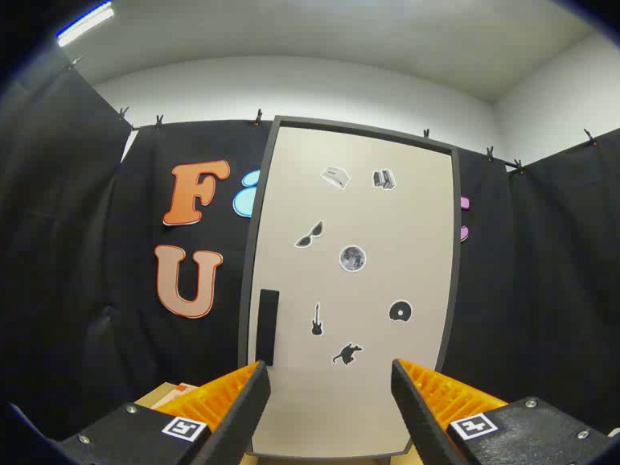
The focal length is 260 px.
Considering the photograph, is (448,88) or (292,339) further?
(448,88)

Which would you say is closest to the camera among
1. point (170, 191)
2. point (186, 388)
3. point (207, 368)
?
point (186, 388)

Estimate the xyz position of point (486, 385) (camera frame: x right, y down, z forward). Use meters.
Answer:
(0.832, 0.823, 0.832)

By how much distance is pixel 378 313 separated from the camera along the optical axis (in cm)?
42.8

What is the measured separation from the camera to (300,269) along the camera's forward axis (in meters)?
0.445

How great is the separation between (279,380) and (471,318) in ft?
3.258

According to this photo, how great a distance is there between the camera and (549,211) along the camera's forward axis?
2.647 feet

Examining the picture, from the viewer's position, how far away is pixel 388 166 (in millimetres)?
489

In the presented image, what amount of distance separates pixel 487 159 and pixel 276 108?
1.189 metres

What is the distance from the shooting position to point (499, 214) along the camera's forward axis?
107.6 centimetres

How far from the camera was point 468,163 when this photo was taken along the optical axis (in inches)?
45.49

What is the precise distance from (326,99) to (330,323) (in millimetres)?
1400

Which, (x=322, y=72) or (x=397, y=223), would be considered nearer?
(x=397, y=223)

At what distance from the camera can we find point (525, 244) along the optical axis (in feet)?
3.030

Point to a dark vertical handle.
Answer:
(267, 326)

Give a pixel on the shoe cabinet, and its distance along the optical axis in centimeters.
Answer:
(350, 292), 43.7 centimeters

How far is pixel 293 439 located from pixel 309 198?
1.838ft

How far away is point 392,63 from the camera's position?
148.6cm

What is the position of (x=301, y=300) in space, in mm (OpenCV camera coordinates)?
(-15, 132, 434)
